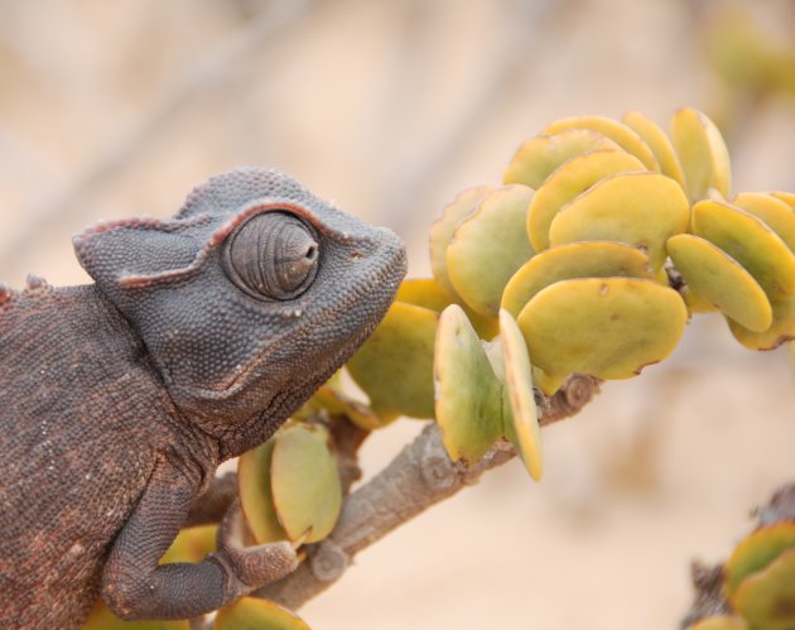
* **nearest pick (the thin twig at (405, 499), the yellow succulent leaf at (520, 397)):** The yellow succulent leaf
* **physical length of the yellow succulent leaf at (520, 397):** 2.2 cm
* **Euclidean the yellow succulent leaf at (520, 397)–the thin twig at (405, 499):** 5.1 cm
